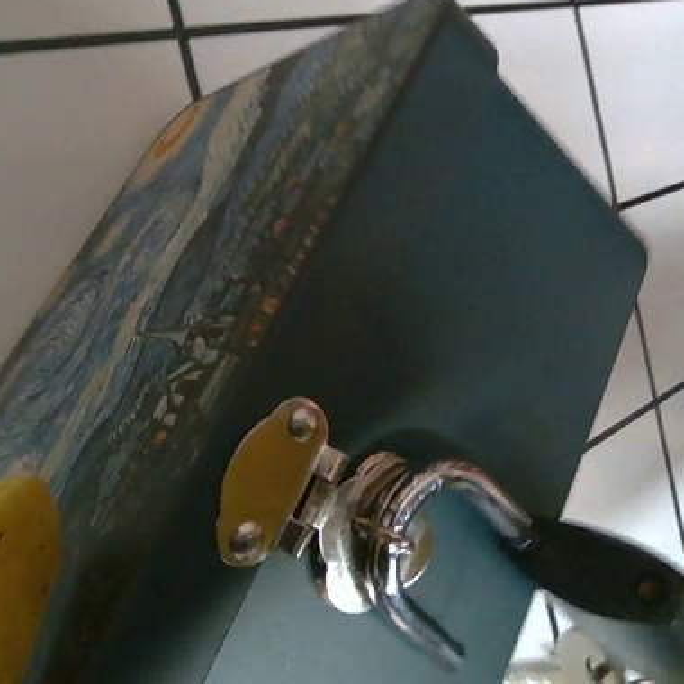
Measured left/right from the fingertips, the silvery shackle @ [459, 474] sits 0.013m to the right.
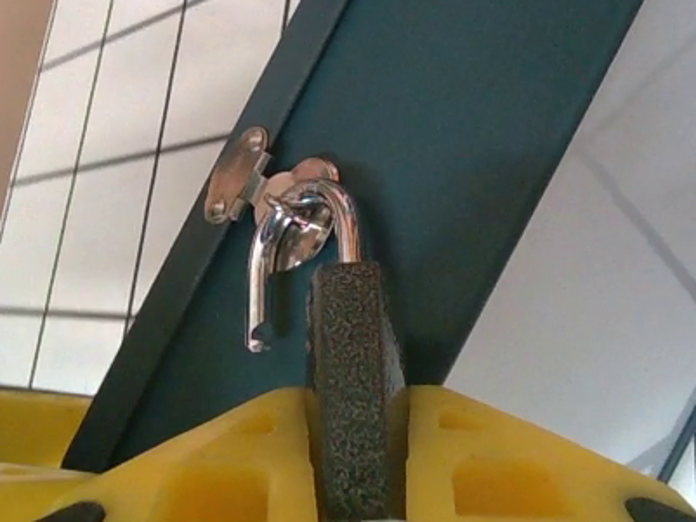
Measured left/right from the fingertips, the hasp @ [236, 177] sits 0.024m to the left.
